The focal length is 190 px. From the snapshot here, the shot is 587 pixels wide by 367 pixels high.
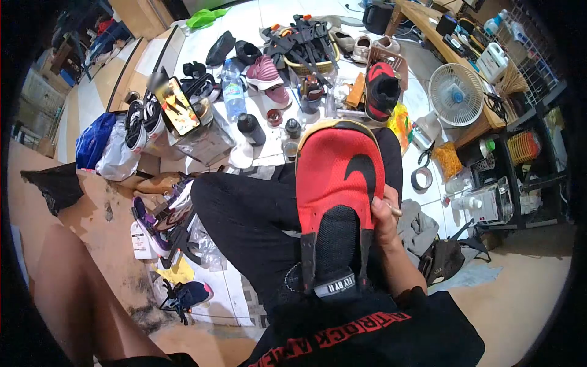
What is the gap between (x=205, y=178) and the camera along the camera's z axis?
48.0cm

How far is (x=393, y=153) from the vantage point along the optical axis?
1.371 feet

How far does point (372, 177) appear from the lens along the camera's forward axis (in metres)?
0.192

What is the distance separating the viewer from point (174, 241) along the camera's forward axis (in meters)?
0.558

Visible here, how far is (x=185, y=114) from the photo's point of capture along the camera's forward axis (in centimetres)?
41.9

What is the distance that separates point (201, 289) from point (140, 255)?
0.324 m

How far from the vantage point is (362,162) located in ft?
0.605

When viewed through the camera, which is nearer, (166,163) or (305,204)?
(305,204)

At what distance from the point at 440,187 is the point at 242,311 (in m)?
0.917

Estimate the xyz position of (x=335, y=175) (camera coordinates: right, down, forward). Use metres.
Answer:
(0.042, -0.005, 0.190)

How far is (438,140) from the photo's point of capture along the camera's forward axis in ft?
2.026

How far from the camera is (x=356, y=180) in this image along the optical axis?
191mm

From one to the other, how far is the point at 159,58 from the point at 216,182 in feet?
3.030

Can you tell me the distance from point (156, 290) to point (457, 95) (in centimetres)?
141.0

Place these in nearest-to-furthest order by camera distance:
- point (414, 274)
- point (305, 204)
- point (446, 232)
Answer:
point (305, 204) → point (414, 274) → point (446, 232)

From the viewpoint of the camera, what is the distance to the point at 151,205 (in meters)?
0.619

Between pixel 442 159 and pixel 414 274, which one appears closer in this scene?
pixel 414 274

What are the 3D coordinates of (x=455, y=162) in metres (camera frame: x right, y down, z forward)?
(0.638, -0.071, 0.534)

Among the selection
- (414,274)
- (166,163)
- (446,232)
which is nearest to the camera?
(414,274)

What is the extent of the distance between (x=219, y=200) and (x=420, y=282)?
534 millimetres

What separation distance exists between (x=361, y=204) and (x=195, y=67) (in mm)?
909

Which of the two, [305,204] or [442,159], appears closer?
[305,204]

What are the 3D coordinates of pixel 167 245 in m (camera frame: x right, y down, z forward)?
(-0.475, 0.244, 0.548)
